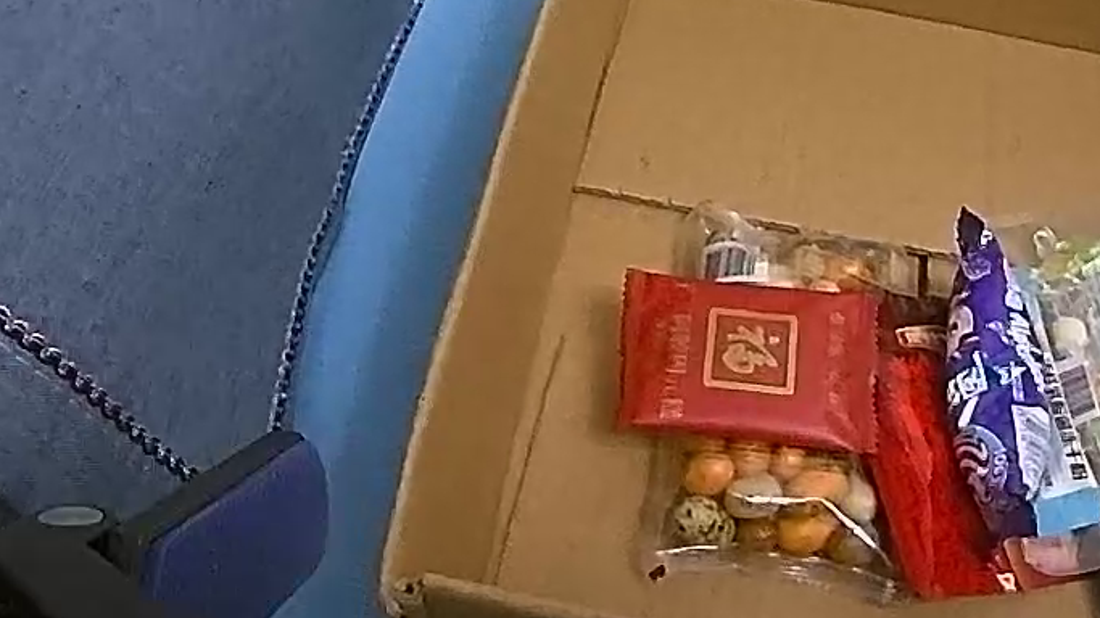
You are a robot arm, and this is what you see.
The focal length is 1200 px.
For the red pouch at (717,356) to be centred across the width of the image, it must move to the left.
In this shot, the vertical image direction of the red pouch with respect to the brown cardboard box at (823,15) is down.
